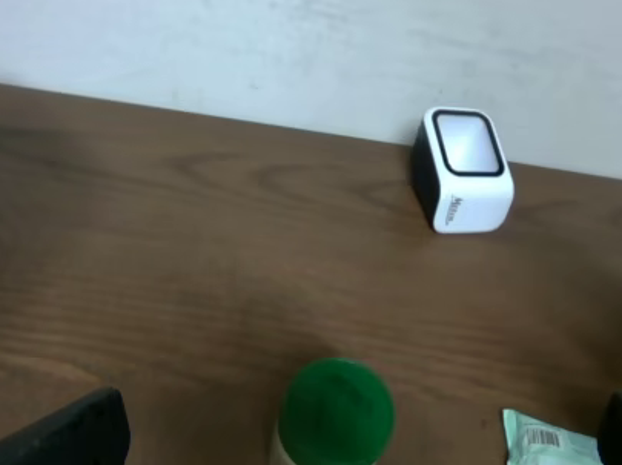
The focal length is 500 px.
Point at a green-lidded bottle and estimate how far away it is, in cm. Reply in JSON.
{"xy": [334, 427], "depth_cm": 27.7}
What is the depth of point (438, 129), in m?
0.519
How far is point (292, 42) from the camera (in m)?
0.534
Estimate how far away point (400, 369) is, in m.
0.406
